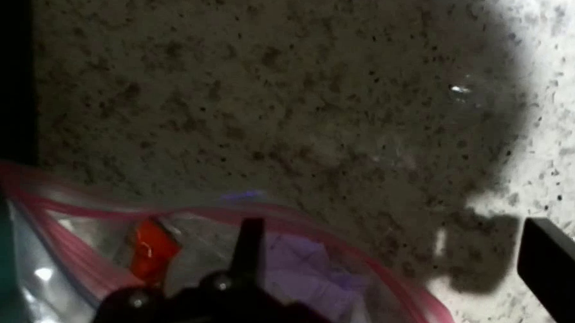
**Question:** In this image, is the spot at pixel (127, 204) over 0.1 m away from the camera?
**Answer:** Yes.

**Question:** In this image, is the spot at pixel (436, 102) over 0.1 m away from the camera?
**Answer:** Yes.

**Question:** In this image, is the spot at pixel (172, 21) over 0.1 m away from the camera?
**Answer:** Yes.

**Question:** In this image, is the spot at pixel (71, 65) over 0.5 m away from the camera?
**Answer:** No.

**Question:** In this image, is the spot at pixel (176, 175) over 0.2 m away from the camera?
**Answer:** Yes.

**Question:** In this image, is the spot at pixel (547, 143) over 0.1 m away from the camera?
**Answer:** Yes.

